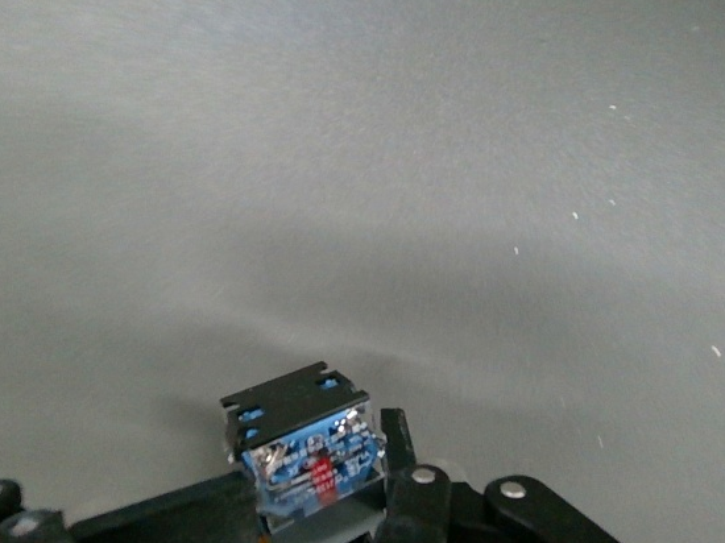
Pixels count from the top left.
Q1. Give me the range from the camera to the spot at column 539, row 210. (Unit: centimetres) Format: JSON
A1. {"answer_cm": 18.7}

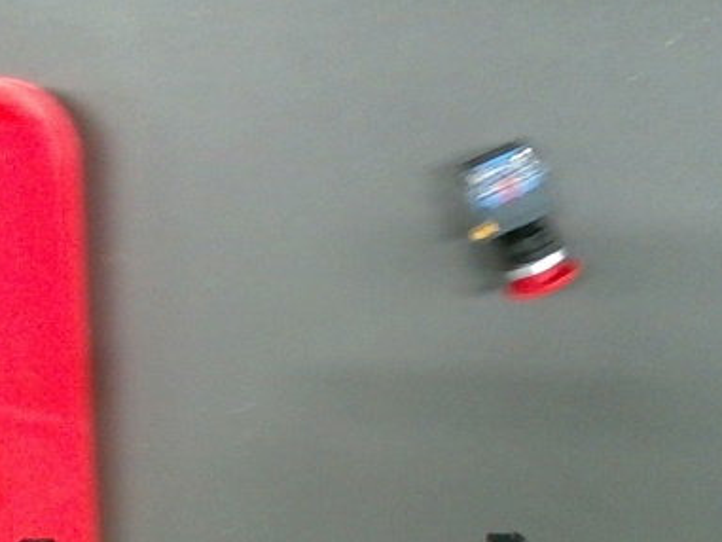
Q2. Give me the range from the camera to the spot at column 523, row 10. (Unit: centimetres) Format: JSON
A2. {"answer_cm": 37.8}

